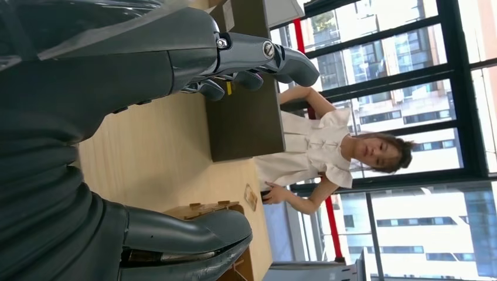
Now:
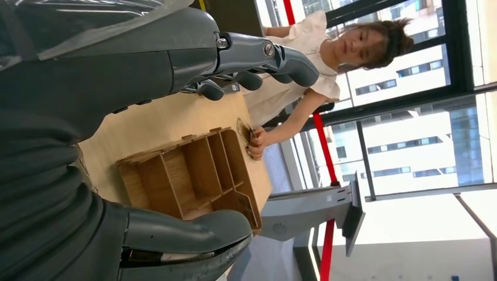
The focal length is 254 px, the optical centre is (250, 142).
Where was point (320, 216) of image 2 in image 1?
out of view
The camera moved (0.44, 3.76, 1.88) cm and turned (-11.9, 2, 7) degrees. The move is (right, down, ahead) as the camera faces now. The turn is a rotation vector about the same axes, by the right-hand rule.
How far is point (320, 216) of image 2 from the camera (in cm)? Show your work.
Match in image 1: out of view, so can't triangulate
Depth: about 116.5 cm
